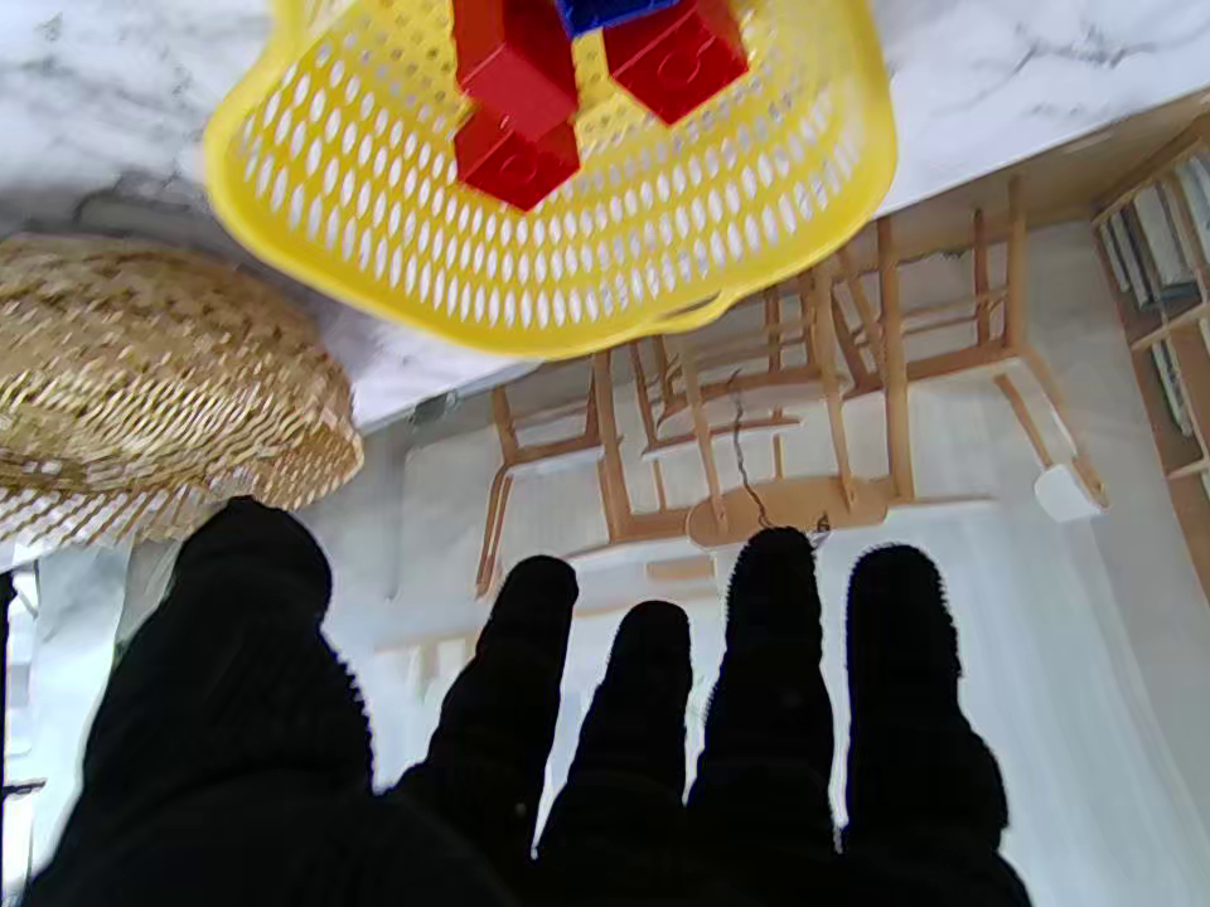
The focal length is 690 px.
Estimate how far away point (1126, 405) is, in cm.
58.9
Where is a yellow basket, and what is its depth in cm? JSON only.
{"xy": [703, 205], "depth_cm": 25.6}
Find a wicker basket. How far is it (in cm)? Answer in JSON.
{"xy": [27, 350], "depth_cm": 24.6}
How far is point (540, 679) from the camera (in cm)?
12.5
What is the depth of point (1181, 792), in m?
0.495
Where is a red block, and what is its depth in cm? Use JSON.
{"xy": [676, 52], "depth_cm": 20.0}
